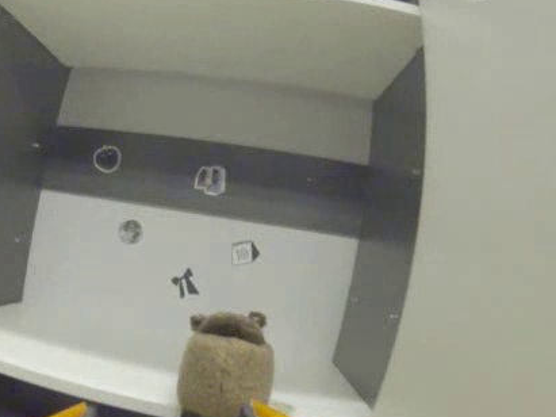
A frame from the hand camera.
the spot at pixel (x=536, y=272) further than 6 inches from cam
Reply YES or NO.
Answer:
YES
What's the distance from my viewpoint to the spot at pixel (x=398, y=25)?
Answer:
15.8 inches
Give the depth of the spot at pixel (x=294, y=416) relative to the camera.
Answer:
13.6 inches
